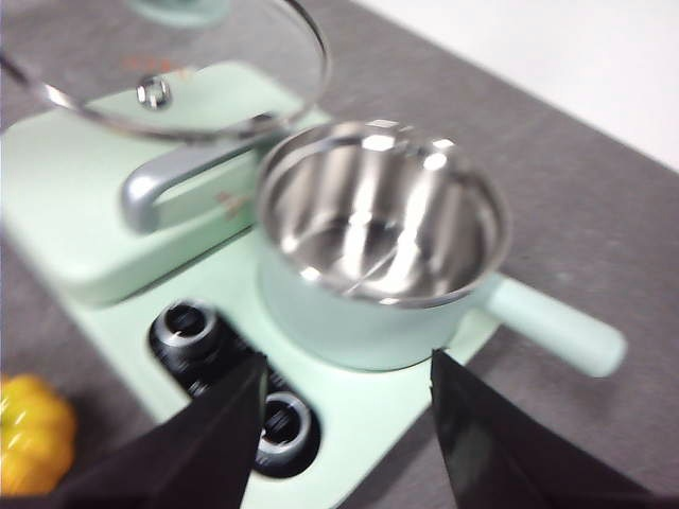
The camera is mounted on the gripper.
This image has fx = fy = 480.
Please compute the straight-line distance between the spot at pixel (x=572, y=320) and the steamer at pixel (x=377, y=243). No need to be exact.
0.15 m

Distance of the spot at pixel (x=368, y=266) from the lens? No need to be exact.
0.36 m

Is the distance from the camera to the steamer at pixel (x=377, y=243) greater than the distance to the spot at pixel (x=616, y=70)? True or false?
false

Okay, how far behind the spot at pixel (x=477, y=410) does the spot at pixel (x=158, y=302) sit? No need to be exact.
0.23 m

